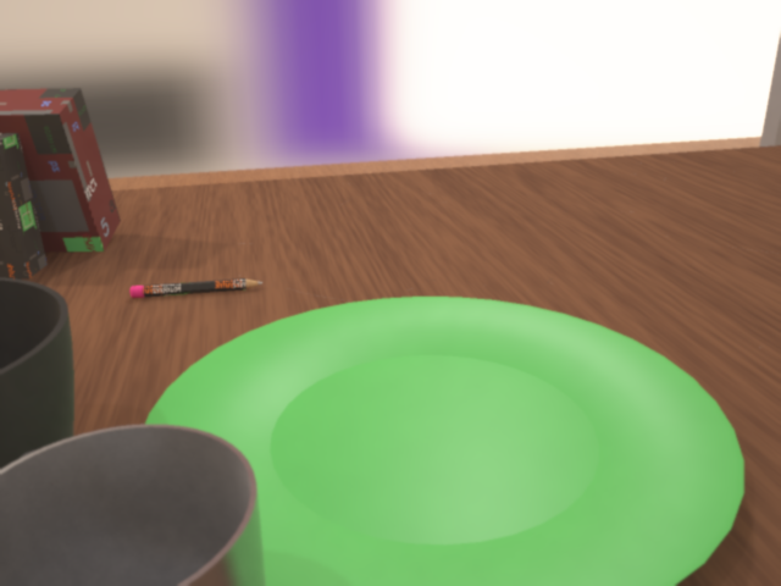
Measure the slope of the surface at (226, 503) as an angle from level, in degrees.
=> 89 deg.
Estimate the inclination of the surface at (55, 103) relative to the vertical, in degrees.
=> 74 deg.
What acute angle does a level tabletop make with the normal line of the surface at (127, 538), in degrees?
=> 2 deg.
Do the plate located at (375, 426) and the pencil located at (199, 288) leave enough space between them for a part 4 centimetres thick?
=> Yes.
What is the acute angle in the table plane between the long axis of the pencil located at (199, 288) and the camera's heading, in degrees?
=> 82 deg.
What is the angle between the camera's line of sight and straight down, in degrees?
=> 67 deg.
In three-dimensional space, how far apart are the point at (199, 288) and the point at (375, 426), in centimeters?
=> 21 centimetres.
